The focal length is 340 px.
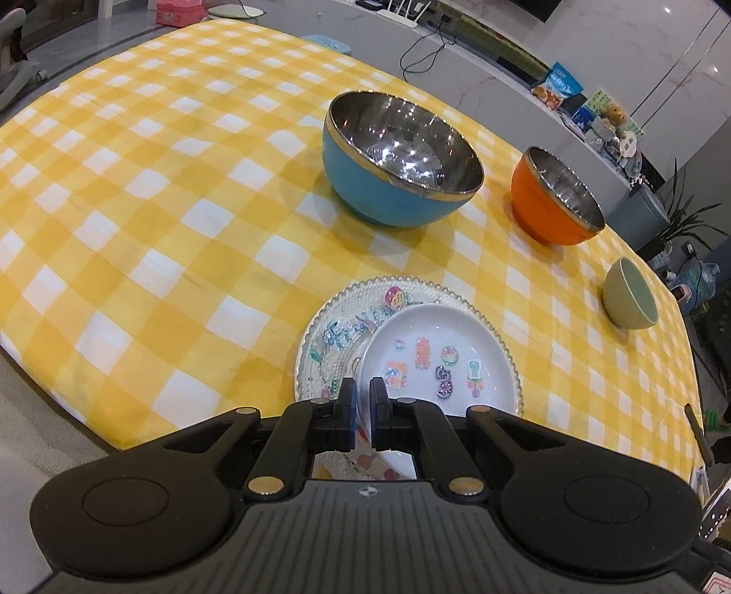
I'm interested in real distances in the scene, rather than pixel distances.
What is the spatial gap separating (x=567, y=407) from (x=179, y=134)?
42.8 centimetres

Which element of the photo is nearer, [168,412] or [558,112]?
[168,412]

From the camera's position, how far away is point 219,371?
0.175 meters

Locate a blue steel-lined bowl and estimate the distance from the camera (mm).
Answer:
[393, 160], 270 mm

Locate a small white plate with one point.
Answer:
(434,352)

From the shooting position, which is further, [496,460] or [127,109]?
[127,109]

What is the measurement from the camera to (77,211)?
0.178 meters

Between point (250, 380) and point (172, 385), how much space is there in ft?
0.146

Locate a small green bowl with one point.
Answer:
[631,293]

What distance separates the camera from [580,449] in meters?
0.063

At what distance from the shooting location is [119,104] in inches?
9.38

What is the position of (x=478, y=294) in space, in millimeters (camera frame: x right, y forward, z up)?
(97, 280, 10)

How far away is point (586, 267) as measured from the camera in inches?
15.46

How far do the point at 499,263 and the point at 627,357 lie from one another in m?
0.236

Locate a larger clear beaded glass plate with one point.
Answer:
(329, 338)

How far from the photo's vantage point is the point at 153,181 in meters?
0.216

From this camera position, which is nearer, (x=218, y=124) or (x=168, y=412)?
(x=168, y=412)

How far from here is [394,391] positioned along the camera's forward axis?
0.557 feet

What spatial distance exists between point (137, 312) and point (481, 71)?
5.404ft

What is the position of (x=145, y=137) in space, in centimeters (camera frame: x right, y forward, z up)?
(-19.6, 23.2, 15.1)

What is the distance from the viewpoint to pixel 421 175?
269 mm
